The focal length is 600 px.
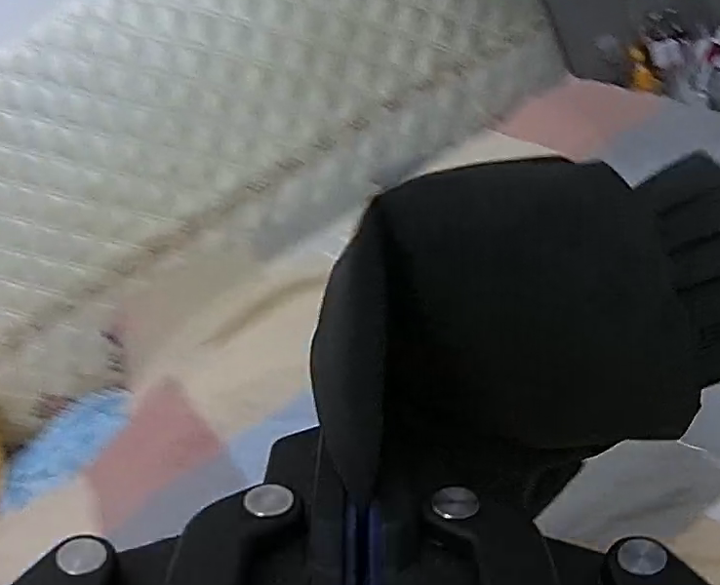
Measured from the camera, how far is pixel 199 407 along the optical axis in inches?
22.37

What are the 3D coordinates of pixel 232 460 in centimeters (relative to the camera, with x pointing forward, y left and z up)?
(53.1, 11.6, -15.6)

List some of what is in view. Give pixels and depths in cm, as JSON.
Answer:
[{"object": "ribbed-cuffed sleeve", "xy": [540, 306], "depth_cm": 10.1}]

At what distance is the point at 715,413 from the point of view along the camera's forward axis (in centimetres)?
36.2

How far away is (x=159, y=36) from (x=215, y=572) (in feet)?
2.56

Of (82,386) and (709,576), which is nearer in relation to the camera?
(709,576)

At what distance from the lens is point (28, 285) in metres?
0.78

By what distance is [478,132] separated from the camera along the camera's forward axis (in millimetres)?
852

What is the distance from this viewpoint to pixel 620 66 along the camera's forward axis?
91.1 centimetres

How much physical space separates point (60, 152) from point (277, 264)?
1.175 feet

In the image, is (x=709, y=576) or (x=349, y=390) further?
(x=709, y=576)

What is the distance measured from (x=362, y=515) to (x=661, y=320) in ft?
0.21

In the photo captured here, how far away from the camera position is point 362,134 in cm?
81.3

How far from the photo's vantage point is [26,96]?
698 millimetres

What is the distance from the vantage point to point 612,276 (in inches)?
3.96

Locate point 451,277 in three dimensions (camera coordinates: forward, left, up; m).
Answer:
(0.103, -0.016, 0.003)

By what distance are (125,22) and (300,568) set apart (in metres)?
0.79

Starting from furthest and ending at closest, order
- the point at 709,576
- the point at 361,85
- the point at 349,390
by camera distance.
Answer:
the point at 361,85
the point at 709,576
the point at 349,390
